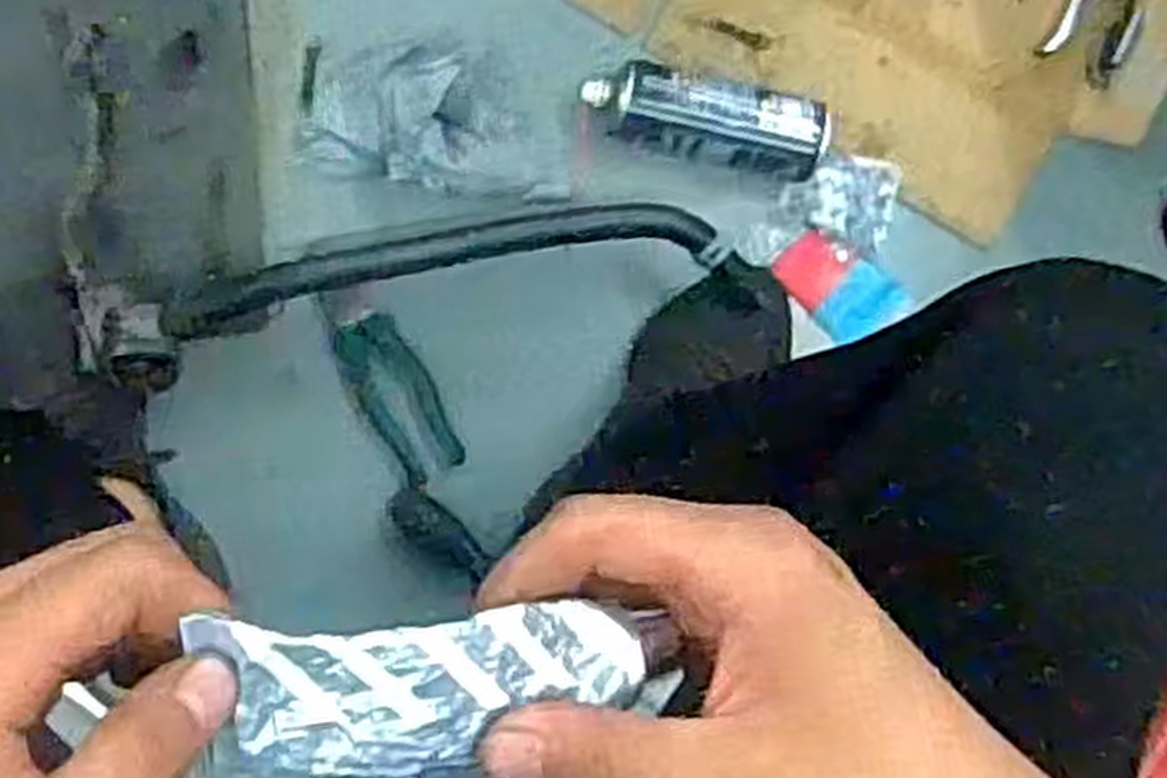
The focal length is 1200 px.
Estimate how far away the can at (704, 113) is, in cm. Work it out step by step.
Edges: (580, 89), (828, 148)
Physical size ≈ 19.7 cm
Apparent size = √((828 − 580)² + (148 − 89)²) = 255 px
Depth = focal length × physical size ÷ apparent size = 1200 × 19.7 ÷ 255 = 92.7 cm
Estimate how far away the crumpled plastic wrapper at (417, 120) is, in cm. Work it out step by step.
Edges: (298, 138), (561, 147)
Physical size ≈ 20.2 cm
Apparent size = √((561 − 298)² + (147 − 138)²) = 263 px
Depth = focal length × physical size ÷ apparent size = 1200 × 20.2 ÷ 263 = 92.2 cm
